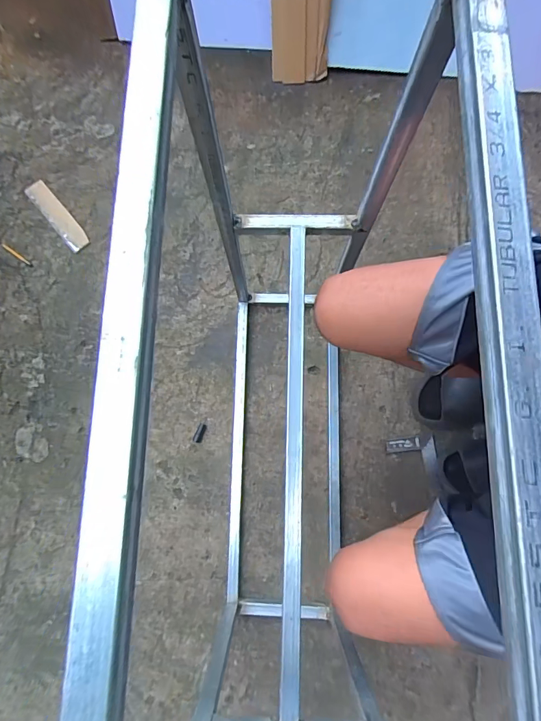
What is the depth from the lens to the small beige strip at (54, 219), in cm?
84.6
